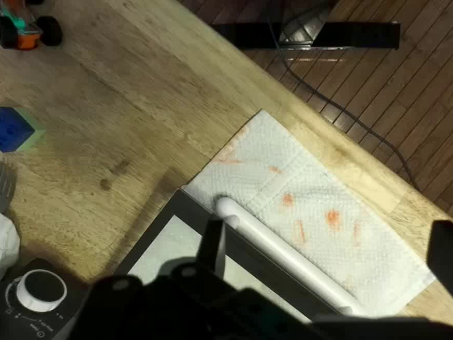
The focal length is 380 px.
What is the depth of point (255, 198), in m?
0.415
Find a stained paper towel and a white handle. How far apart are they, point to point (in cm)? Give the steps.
Stained paper towel: at (316, 207), depth: about 41.6 cm
White handle: at (285, 253), depth: about 39.6 cm
Gap across the image: about 5.9 cm
Depth gap = 41.6 - 39.6 = 2.0 cm
Straight-line distance = sqrt(gap across the image^2 + depth gap^2) = sqrt(5.9^2 + 2.0^2) = 6.2 cm
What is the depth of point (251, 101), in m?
0.403
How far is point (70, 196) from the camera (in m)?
0.430
